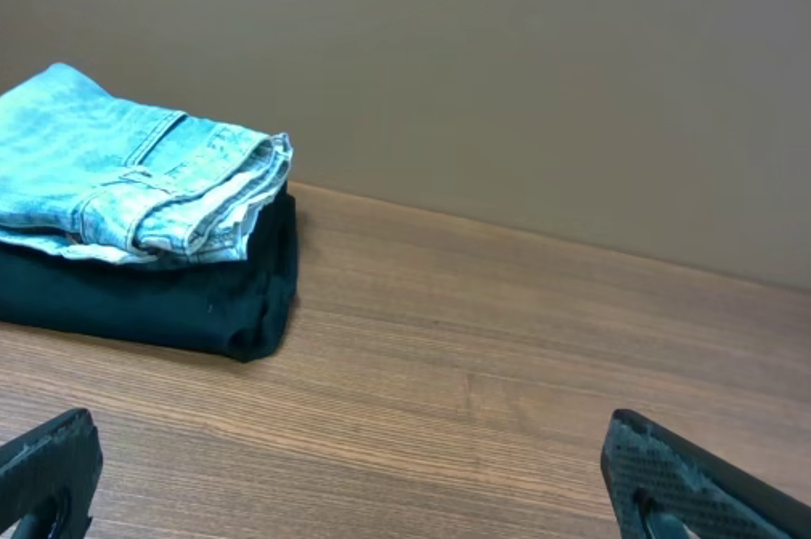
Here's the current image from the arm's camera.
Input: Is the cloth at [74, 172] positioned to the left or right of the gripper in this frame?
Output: Left
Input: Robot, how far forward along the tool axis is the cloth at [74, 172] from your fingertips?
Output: 11.1 inches
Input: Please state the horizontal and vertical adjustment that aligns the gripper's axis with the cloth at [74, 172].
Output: 7.8 inches left; 1.5 inches down
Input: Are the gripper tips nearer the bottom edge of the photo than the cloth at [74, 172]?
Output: Yes
